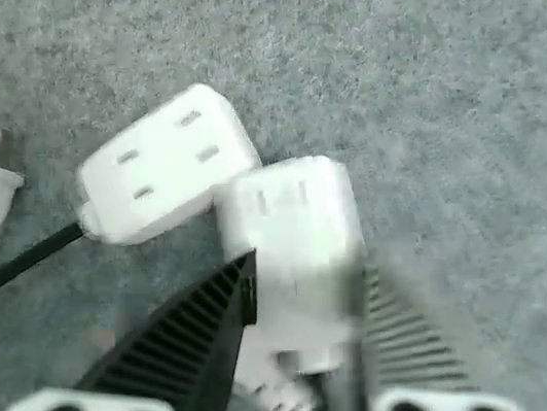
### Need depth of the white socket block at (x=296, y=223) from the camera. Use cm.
Approximately 12.0 centimeters

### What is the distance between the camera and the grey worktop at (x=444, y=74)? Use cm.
Approximately 12.4 centimeters

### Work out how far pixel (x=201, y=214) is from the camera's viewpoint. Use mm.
Approximately 133 millimeters

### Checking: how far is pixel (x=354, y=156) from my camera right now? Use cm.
Approximately 12.7 centimeters

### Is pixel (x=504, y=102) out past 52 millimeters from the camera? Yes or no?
Yes

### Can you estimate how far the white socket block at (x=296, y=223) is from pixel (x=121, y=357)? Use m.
Approximately 0.052 meters

